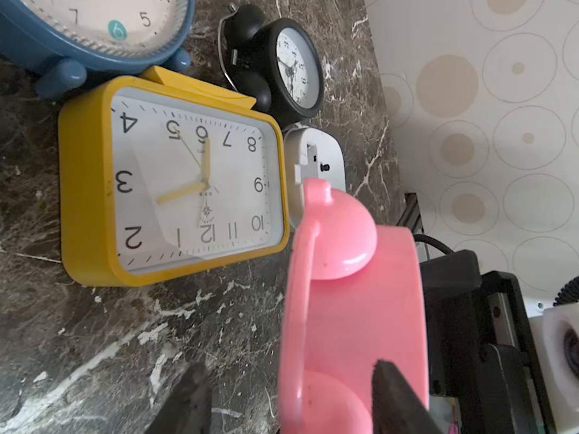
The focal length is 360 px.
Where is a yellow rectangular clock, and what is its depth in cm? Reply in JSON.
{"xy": [171, 182], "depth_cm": 20.6}
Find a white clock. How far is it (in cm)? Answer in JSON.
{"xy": [313, 158], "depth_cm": 33.2}
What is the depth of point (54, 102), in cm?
18.5
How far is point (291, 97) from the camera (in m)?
0.288
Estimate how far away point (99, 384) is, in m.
0.188
